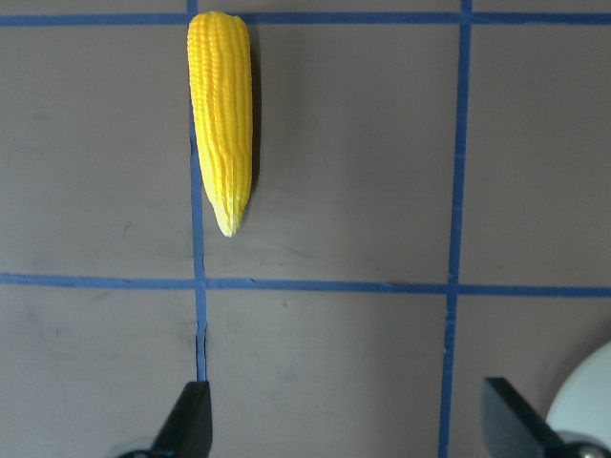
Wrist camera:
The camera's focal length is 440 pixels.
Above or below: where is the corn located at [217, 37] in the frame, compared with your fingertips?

above

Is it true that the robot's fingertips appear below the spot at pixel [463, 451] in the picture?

no

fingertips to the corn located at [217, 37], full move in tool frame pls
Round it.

3 inches to the left, 7 inches up, 8 inches forward

